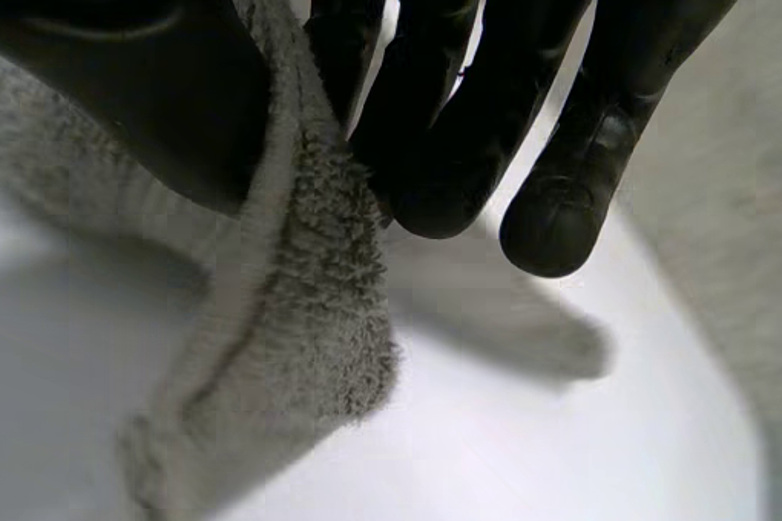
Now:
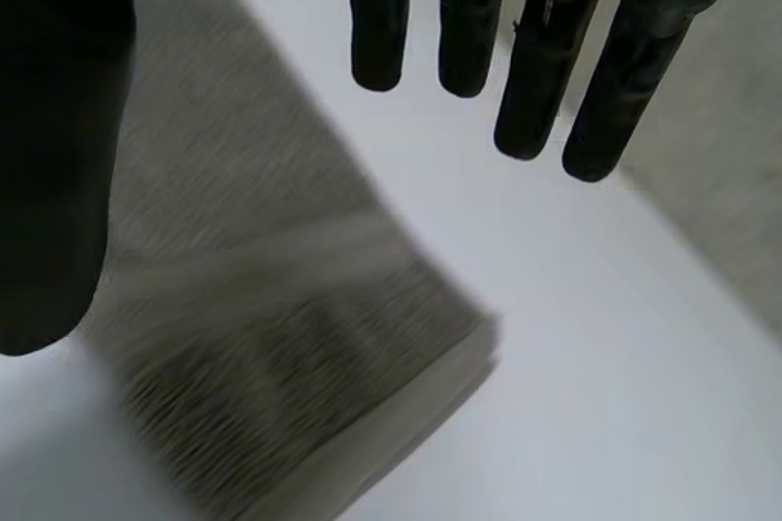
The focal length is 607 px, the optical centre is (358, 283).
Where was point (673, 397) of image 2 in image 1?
[629, 419]
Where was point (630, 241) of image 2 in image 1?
[602, 250]
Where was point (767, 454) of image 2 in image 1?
[704, 479]
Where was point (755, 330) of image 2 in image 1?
[703, 351]
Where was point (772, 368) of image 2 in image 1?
[715, 391]
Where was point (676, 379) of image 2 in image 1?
[633, 399]
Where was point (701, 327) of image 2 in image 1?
[658, 345]
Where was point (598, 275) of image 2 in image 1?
[570, 284]
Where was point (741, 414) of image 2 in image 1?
[686, 438]
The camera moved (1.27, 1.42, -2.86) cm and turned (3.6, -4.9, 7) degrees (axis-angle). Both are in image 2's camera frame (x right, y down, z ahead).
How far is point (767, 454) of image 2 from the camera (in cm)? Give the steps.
Same point in image 1: (704, 479)
Lens distortion: small
With the camera's turn undone = (704, 479) rotated by (-3.6, 4.9, -7) degrees = (811, 484)
Shift in x = 811 − 767 = 44 px
Pixels from centre = 811 − 358 = 453 px
Depth = (focal length × move right − pixels from centre × move ahead) / shift = (607 × 1.27 − 453 × (-2.86)) / 44 = (770.89 − (-1295.58)) / 44 = 2066.47 / 44 = 47.0 cm
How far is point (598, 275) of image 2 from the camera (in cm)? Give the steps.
Same point in image 1: (570, 284)
Lens distortion: small
With the camera's turn undone = (570, 284) rotated by (-3.6, 4.9, -7) degrees = (631, 293)
Shift in x = 631 − 598 = 33 px
Pixels from centre = 631 − 358 = 273 px
Depth = (focal length × move right − pixels from centre × move ahead) / shift = (607 × 1.27 − 273 × (-2.86)) / 33 = (770.89 − (-780.78)) / 33 = 1551.67 / 33 = 47.0 cm
